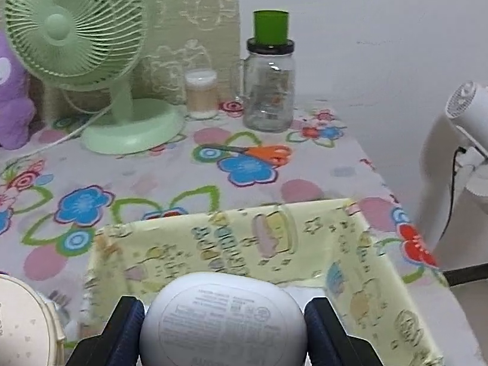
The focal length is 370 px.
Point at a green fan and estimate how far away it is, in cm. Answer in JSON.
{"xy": [82, 42], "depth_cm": 38.6}
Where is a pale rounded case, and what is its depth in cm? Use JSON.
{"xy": [224, 343], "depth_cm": 10.2}
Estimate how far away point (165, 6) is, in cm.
55.6
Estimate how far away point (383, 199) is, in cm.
43.0
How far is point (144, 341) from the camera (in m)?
0.10
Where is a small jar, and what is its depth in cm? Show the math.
Location: (199, 94)
Edges: (200, 68), (202, 118)
Span in pixels = sqrt((202 - 200)^2 + (118 - 68)^2) = 50 px
Real span: about 8.5 cm
Distance from the camera = focal length * real span / span in pixels = 370 * 8.5 / 50 = 62.9 cm
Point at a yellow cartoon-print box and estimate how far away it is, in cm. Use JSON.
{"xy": [227, 246], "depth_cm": 28.2}
